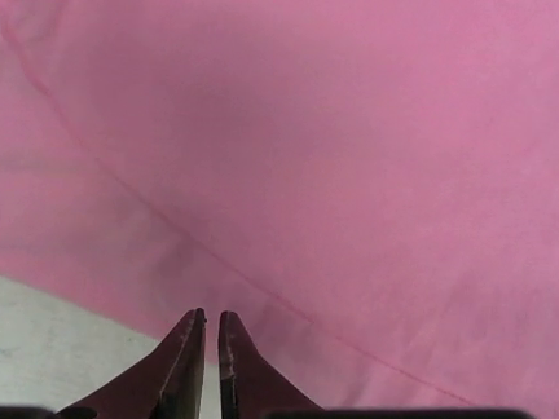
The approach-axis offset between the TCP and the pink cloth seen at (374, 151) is 6 centimetres.
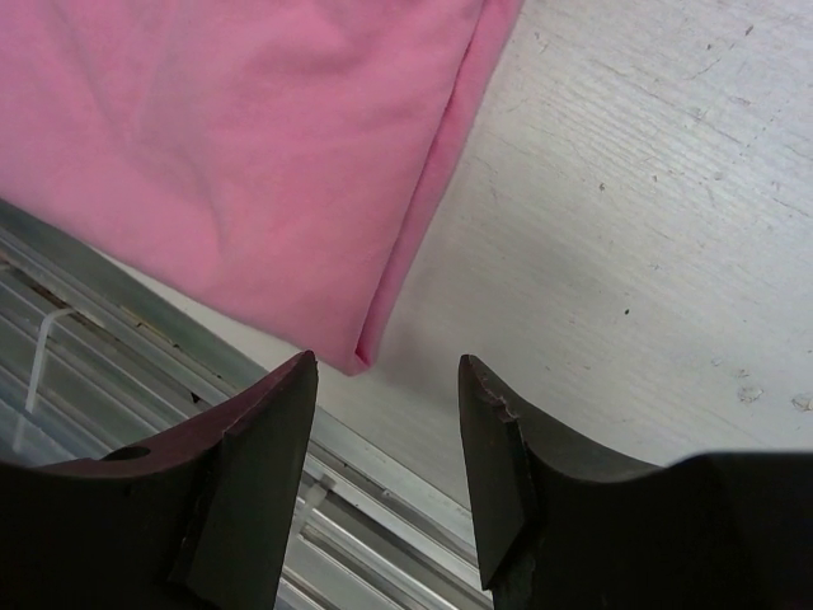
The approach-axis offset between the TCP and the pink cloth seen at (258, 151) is 8 centimetres.
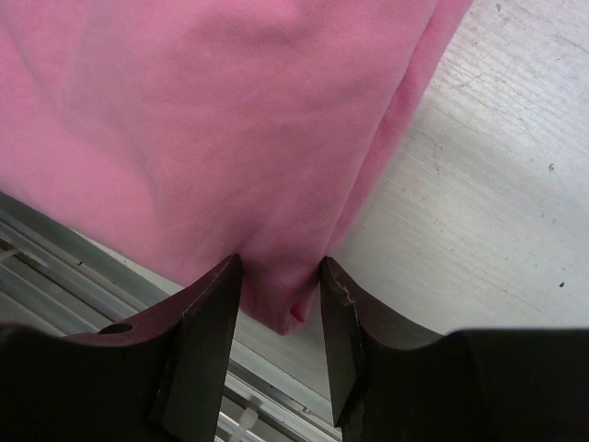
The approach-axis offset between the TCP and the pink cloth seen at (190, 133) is 2 centimetres.
